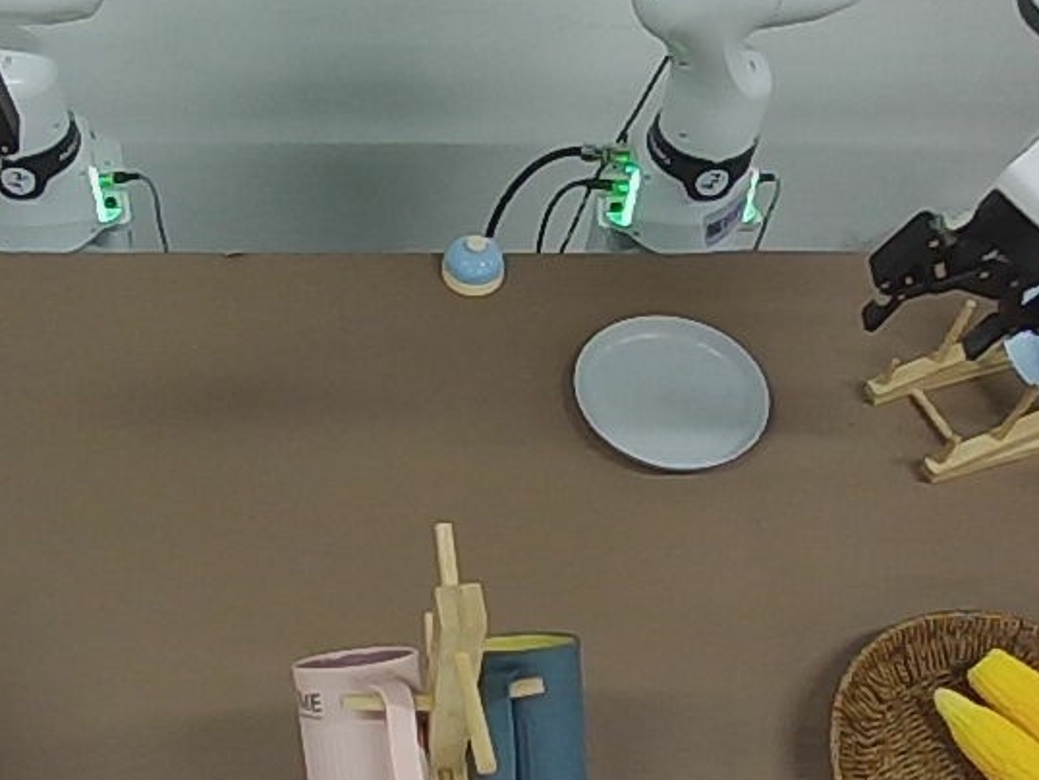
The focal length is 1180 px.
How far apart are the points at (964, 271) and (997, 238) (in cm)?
4.3
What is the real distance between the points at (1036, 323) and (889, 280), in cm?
12.9
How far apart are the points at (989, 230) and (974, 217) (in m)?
0.020
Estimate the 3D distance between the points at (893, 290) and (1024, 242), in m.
0.098
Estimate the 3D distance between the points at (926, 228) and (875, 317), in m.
0.087
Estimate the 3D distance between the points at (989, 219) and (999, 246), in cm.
2.0
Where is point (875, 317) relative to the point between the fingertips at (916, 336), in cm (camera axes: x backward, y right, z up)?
2.6, -4.3, 1.2
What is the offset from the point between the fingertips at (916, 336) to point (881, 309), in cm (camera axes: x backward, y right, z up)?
3.2, -4.1, 1.7
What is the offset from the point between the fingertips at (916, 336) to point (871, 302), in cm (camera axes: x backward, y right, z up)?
2.7, -4.7, 2.4
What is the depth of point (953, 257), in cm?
85.8
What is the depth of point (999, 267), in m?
0.860
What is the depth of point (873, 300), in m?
0.911
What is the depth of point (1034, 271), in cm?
82.6
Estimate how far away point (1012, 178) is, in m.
0.754
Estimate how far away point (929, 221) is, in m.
0.851
